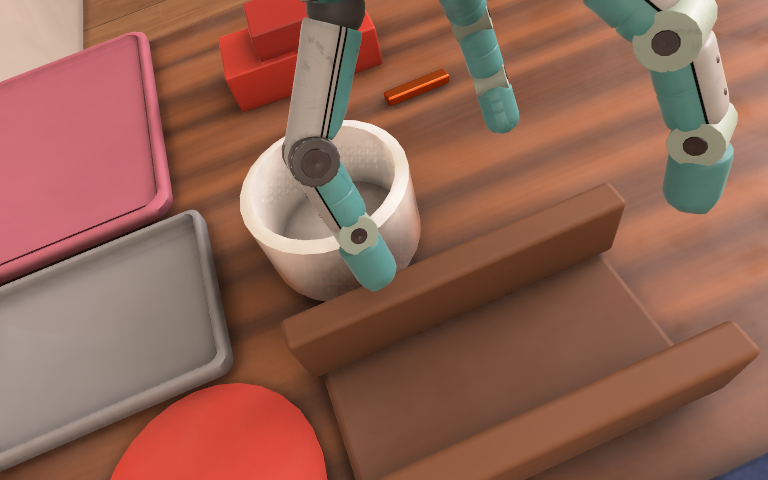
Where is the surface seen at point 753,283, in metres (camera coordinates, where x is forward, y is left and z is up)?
(0.256, -0.186, -0.022)

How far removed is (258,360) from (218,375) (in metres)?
0.022

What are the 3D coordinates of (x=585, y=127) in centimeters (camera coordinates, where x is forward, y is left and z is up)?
(33.4, -13.2, 7.4)

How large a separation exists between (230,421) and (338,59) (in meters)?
0.191

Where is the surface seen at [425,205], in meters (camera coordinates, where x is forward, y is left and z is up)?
(0.322, -0.026, 0.022)

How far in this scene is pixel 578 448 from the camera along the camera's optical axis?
0.660ft

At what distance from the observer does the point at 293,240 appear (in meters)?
0.253

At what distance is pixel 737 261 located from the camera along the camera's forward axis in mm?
264

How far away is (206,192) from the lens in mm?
365

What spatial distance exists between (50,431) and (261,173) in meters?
0.174

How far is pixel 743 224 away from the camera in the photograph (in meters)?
0.275

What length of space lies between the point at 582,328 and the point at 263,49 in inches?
11.50

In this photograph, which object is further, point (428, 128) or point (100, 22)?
point (100, 22)

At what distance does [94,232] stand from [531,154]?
0.298 meters

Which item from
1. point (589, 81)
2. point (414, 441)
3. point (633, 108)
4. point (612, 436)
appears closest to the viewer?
point (612, 436)

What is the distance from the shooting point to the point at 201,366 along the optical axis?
0.889 feet

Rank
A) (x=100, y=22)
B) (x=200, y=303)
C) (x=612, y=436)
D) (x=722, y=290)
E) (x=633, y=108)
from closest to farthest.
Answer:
(x=612, y=436)
(x=722, y=290)
(x=200, y=303)
(x=633, y=108)
(x=100, y=22)

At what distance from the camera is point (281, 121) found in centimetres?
39.4

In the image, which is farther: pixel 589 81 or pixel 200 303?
pixel 589 81

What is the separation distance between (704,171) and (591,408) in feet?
0.300

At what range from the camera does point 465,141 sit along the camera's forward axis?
1.138ft

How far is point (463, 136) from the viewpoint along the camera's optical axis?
35.0 cm

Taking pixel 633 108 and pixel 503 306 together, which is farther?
pixel 633 108
